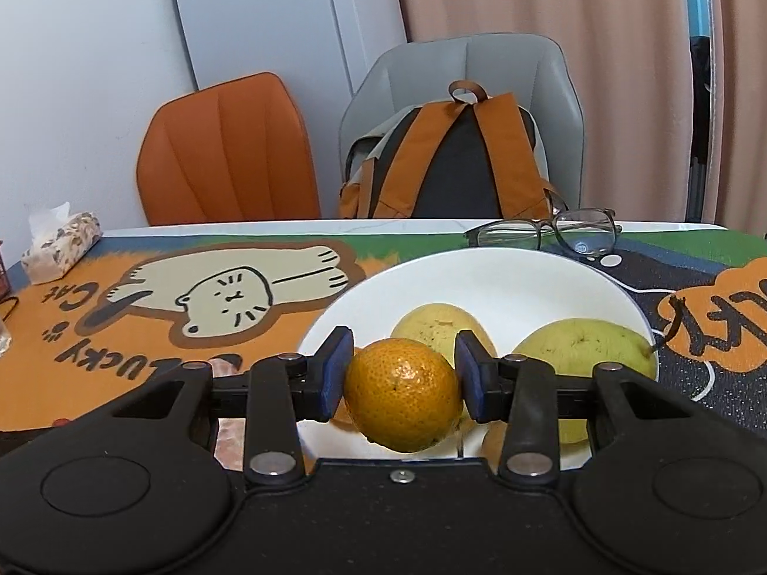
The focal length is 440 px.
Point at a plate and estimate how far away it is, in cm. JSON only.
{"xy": [514, 291], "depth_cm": 29.4}
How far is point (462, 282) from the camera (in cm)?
30.8
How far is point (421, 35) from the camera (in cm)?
134.8
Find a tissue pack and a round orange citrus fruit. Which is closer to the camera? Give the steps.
Tissue pack: pixel (49, 259), depth ≈ 49.5 cm
Round orange citrus fruit: pixel (401, 389), depth ≈ 11.1 cm
Depths: 11.1 < 49.5
Closer: round orange citrus fruit
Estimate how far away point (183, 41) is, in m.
1.09
